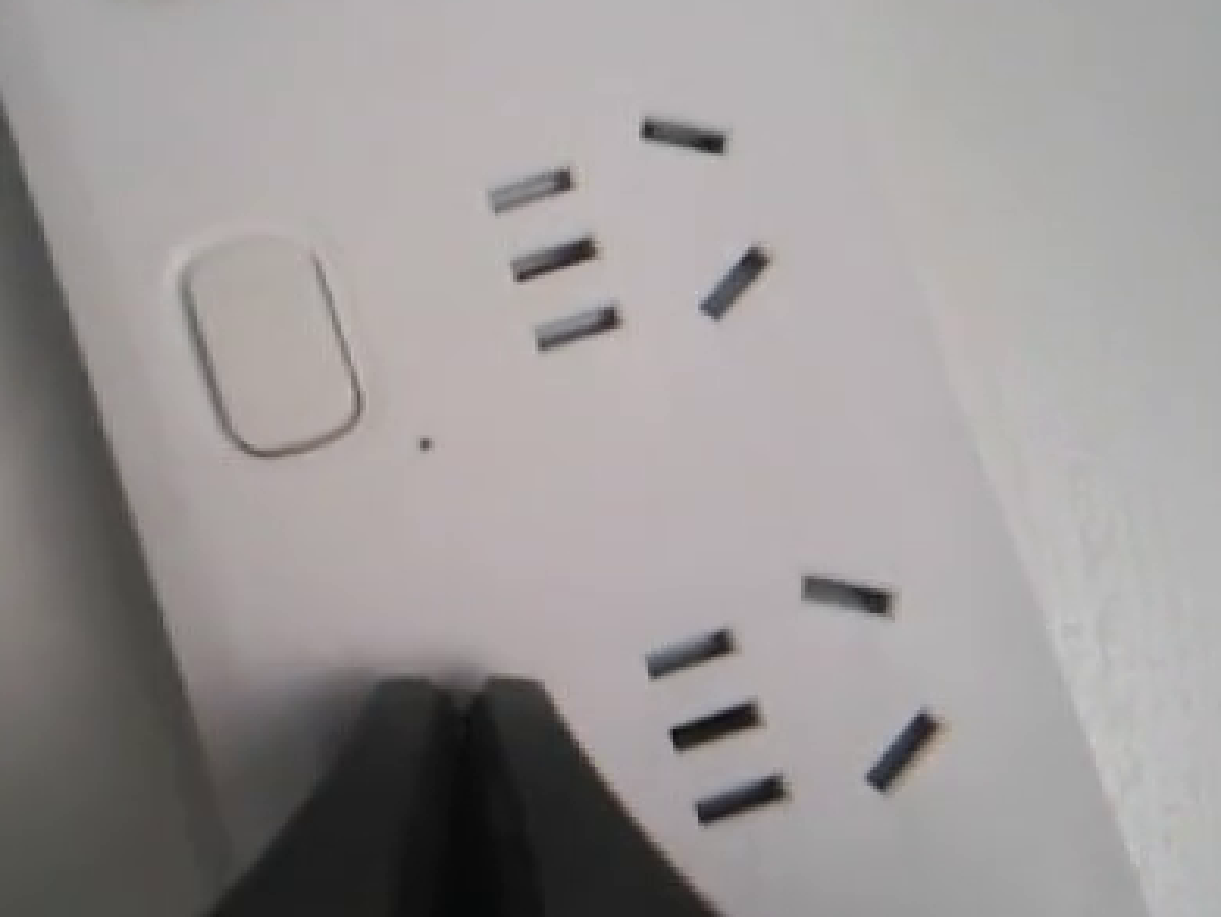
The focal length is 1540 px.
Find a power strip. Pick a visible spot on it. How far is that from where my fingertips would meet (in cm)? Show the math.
Where the fingertips would meet: pixel (461, 882), depth ≈ 12.0 cm
Power strip: pixel (502, 330), depth ≈ 12.8 cm
Forward = object depth − fingertip depth = 12.8 − 12.0 = 0.8 cm
Right of the fingertips ≈ 0.4 cm
Down from the fingertips ≈ -4.4 cm
Distance = √(forward² + right² + down²) = √(0.8² + 0.4² + (-4.4)²) = 4.5 cm
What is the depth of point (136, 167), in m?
0.13
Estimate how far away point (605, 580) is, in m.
0.13
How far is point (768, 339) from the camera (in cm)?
13.0
